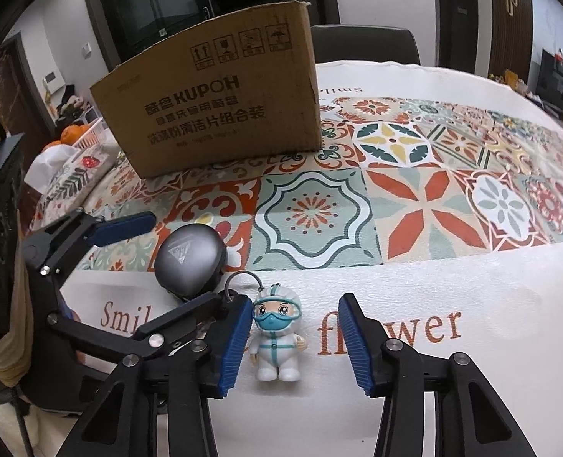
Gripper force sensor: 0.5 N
What's the distance between the surface at [452, 361] and the surface at [207, 267] in centimetres?
Answer:
Close to 13 cm.
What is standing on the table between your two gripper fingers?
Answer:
A small white toy figure
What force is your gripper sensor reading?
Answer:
The gripper force sensor reads 0.5 N.
depth of the cardboard box at [214, 102]
Measure in centimetres.
Answer:
About 19 cm.
Who's farther from the camera here, the surface at [452, 361] or the figurine keychain at [278, 339]?
Answer:
The figurine keychain at [278, 339] is the farther one.
In three-dimensional space, how far apart are the cardboard box at [214, 102] and the figurine keychain at [278, 339] in centimetres?
Answer:
Looks like 20 cm.
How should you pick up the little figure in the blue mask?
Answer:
Close your jaws gently around its body so that you don't knock it over or pull on the loop at its head.
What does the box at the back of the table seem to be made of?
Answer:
It seems to be made of brown cardboard.
